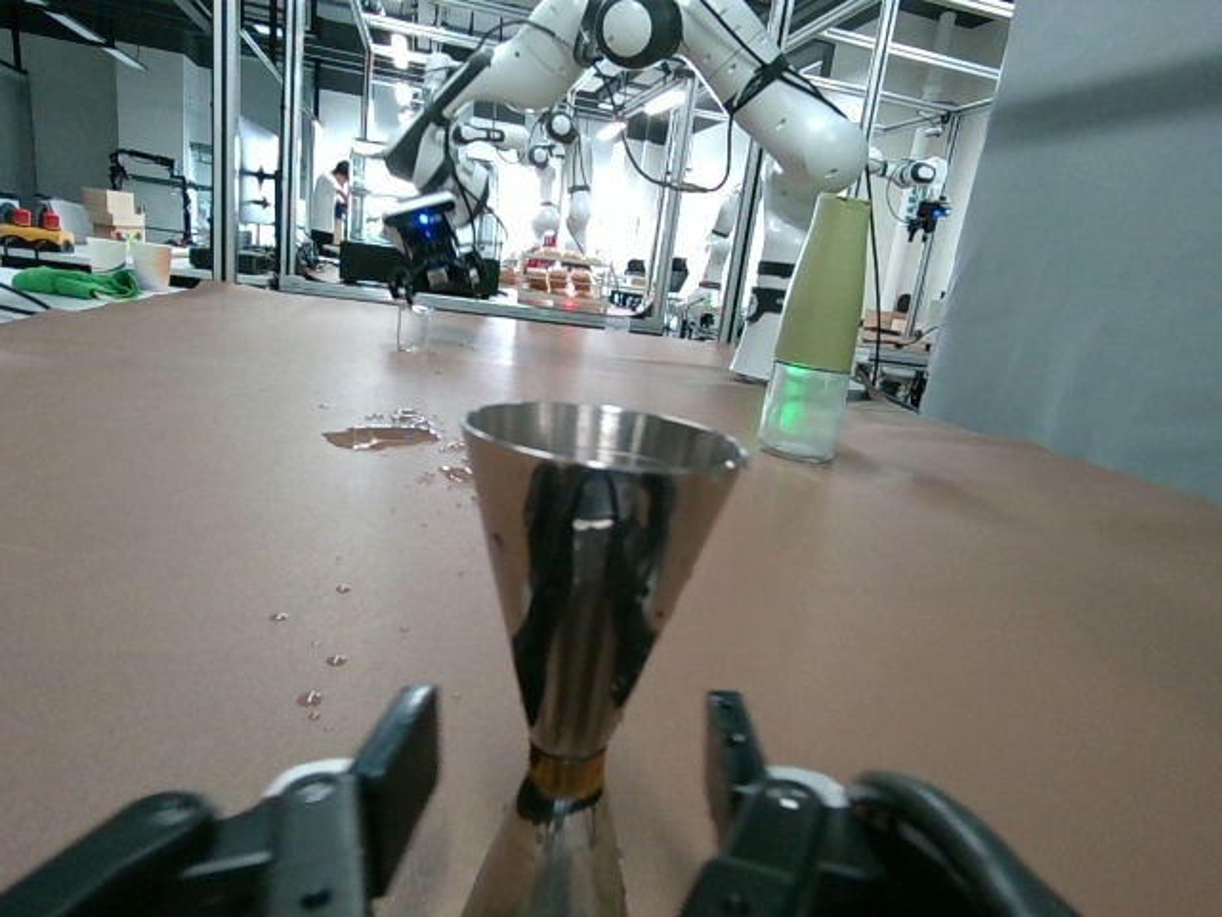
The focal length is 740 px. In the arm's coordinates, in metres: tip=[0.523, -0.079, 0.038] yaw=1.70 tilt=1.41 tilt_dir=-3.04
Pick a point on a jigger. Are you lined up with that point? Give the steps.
Jigger: pixel (596, 554)
Where the gripper would land if it went straight down: (553, 897)
Offset right in the image: about 0.001 m
Offset up in the image: about -0.026 m, ignoring height (the point only appears above the landing spot because of the viewpoint)
Image right, in the arm's axes = (cos(yaw), sin(yaw)) = (cos(1.70), sin(1.70)) = (-0.129, 0.992)
Image up, in the arm's axes = (-sin(yaw), cos(yaw)) = (-0.992, -0.129)
Move = offset right * image right + offset up * image up = 0.001 * (-0.129, 0.992) + (-0.026) * (-0.992, -0.129) = (0.026, 0.004) m
Goal = tip + move = (0.523, -0.079) + (0.026, 0.004) = (0.549, -0.075) m
Length of the move = sqrt(0.026^2 + 0.004^2) = 0.026 m
Lined up (within 0.02 m)? 0.026 >= 0.02, so no
